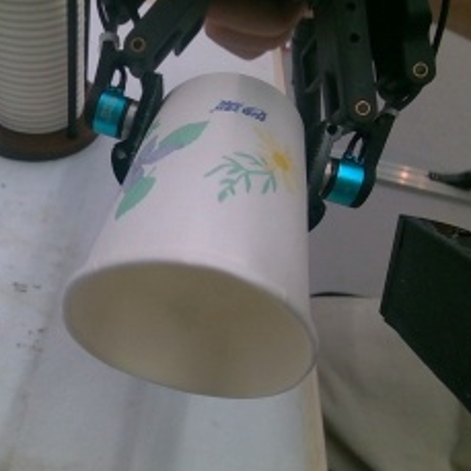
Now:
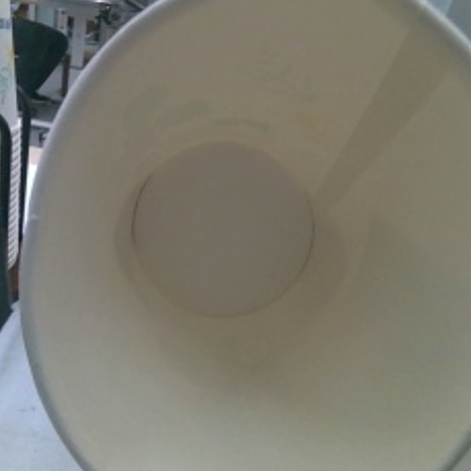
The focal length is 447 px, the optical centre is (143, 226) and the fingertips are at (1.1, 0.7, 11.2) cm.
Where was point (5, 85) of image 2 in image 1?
out of view
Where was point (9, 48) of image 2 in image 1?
out of view
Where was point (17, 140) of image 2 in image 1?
[81, 2]
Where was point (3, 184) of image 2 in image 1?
[71, 45]
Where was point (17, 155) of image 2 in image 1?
[81, 19]
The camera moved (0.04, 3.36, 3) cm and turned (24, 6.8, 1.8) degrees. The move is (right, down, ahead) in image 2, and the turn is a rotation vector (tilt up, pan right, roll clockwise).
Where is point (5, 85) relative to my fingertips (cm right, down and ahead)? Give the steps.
Same point in image 1: out of view, so can't triangulate
Estimated depth ≈ 25.0 cm
Right of the camera = (x - centre x) * depth / focal length = (5 - 143) * 25.0 / 447 = -7.7 cm
Down from the camera = (y - centre y) * depth / focal length = (85 - 226) * 25.0 / 447 = -7.9 cm
From the fingertips = (right, down, depth) - fingertips = (-7.7, -7.9, 25.0) - (1.1, 0.7, 11.2) = (-8.8, -8.6, 13.8) cm
Between the fingers? no
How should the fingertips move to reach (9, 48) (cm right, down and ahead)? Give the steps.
Same point in image 1: out of view, so can't triangulate
Estimated depth ≈ 25.1 cm
Right of the camera = (x - centre x) * depth / focal length = (9 - 143) * 25.1 / 447 = -7.5 cm
Down from the camera = (y - centre y) * depth / focal length = (48 - 226) * 25.1 / 447 = -10.0 cm
From the fingertips = (right, down, depth) - fingertips = (-7.5, -10.0, 25.1) - (1.1, 0.7, 11.2) = (-8.6, -10.7, 13.9) cm
Between the fingers? no
